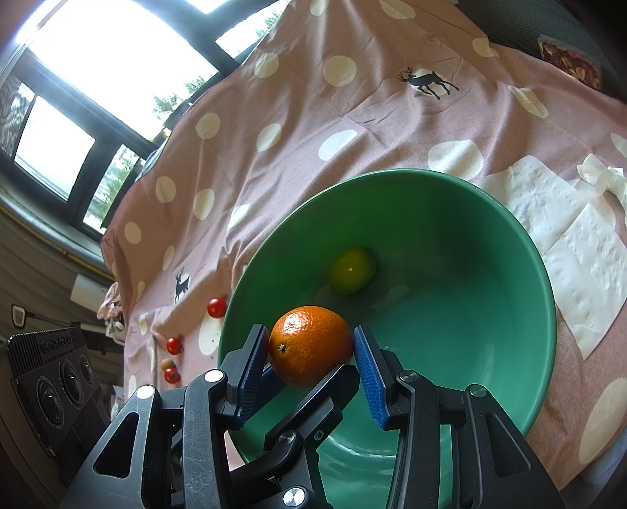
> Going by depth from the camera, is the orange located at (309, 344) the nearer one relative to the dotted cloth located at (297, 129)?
yes
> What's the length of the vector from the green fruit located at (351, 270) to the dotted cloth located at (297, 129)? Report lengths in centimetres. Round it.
34 cm
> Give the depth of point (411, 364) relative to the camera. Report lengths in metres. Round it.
0.15 m
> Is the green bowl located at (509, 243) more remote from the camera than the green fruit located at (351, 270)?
no
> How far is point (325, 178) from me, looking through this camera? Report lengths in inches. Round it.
11 in
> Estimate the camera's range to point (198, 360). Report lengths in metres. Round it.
0.31 m
